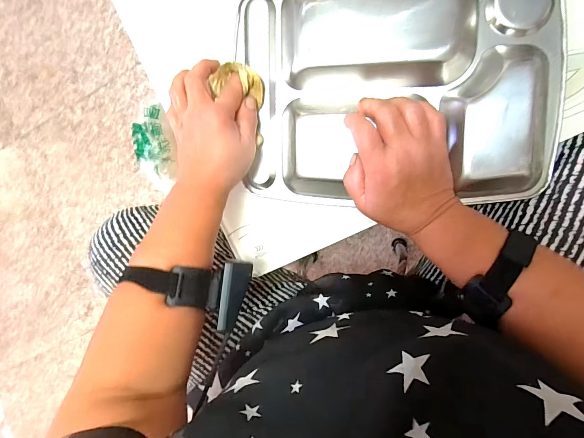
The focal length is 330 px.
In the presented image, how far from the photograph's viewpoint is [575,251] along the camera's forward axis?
0.30m

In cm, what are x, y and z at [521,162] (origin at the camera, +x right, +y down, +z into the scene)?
(22.4, -5.5, 30.4)

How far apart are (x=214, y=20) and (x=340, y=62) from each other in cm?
22.3

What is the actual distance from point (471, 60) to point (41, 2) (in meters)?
1.07

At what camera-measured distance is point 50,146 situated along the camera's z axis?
92.5 centimetres

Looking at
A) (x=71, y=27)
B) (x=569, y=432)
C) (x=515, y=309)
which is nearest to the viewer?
(x=569, y=432)

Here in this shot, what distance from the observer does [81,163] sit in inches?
35.99

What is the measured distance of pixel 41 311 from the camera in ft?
3.31

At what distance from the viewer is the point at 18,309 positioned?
3.332 feet

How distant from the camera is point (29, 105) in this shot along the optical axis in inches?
35.88

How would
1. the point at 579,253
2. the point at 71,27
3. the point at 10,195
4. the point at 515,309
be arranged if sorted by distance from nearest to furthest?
the point at 515,309 < the point at 579,253 < the point at 71,27 < the point at 10,195

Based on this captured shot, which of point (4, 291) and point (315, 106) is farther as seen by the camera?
point (4, 291)

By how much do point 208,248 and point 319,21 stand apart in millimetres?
256

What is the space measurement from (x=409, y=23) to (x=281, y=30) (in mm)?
136

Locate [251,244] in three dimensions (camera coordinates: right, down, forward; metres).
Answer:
(-0.047, 0.029, 0.402)

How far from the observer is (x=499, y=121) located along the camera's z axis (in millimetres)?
303

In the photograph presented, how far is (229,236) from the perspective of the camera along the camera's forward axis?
0.41m

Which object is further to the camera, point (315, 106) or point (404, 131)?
point (315, 106)

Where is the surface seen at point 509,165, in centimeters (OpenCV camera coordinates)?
(21.3, -5.2, 30.6)

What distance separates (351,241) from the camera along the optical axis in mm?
798

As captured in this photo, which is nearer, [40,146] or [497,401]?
[497,401]

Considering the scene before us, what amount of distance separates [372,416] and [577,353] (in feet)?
0.51

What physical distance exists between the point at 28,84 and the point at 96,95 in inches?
7.84
